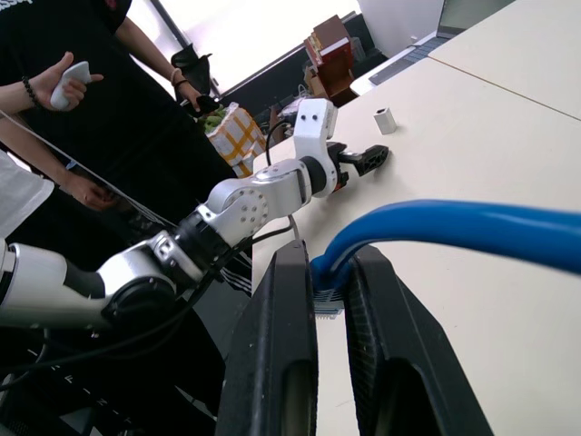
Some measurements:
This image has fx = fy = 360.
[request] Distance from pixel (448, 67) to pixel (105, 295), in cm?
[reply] Roughly 60.5 centimeters.
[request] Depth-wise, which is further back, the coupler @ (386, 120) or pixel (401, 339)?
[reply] The coupler @ (386, 120).
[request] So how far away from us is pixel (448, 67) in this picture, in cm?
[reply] Roughly 59.5 centimeters.
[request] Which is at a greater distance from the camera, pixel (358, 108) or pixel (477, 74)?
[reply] Pixel (358, 108).
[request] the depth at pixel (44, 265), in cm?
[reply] Roughly 29.4 centimeters.
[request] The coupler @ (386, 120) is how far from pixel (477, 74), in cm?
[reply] Roughly 15.3 centimeters.
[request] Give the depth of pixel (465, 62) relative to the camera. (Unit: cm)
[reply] Roughly 57.9 centimeters.
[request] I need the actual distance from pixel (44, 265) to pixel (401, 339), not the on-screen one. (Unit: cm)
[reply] Roughly 32.0 centimeters.
